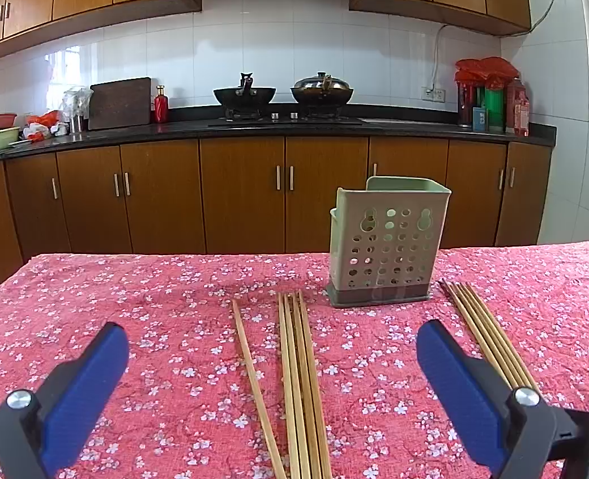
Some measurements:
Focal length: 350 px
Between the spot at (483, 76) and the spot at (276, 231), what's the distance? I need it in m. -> Estimated: 1.586 meters.
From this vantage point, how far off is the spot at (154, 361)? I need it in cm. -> Around 30.3 centimeters.
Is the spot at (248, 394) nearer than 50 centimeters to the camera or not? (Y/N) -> Y
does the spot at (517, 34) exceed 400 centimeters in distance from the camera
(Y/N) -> N
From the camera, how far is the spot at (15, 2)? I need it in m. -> Roughly 1.199 meters from the viewpoint.
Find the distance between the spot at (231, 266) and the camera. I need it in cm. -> About 50.3 centimeters.
